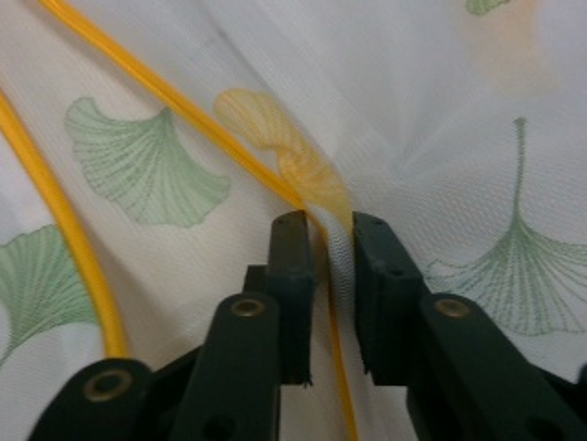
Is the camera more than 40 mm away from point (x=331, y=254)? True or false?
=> True.
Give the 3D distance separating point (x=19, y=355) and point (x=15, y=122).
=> 71 mm.
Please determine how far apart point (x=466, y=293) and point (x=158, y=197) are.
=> 92 mm.
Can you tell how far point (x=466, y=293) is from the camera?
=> 109 mm.
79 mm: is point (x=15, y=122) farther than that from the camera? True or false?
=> True.
